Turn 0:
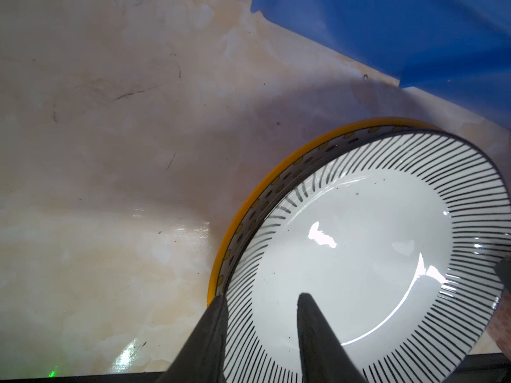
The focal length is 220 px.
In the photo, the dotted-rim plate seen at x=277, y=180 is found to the right of the gripper.
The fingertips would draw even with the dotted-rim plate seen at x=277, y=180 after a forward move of 3.8 cm.
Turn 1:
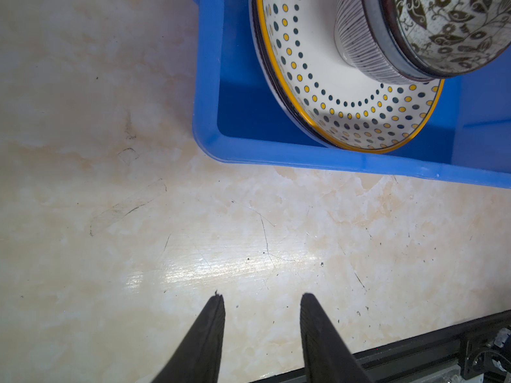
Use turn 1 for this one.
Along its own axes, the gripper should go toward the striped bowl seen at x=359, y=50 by 7.4 cm to the right and 9.9 cm up.
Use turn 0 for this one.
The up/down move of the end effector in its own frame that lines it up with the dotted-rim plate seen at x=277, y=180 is 4.1 cm up.
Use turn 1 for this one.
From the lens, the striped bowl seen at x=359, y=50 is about 15.5 cm away.
